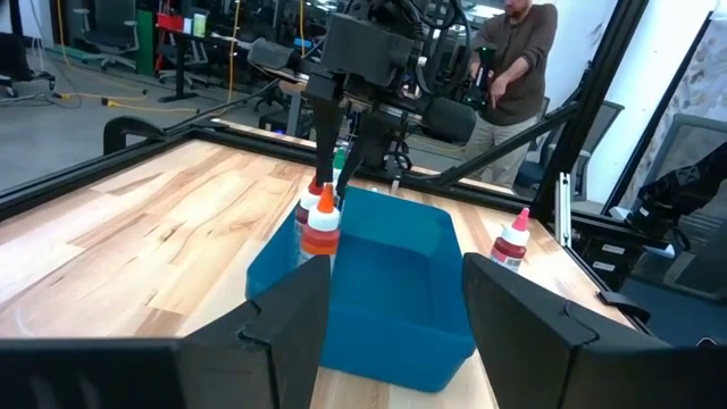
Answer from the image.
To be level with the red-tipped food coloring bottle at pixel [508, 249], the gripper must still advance 10.7 inches.
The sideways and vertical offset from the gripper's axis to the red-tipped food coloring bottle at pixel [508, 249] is 5.8 inches right and 5.0 inches down.
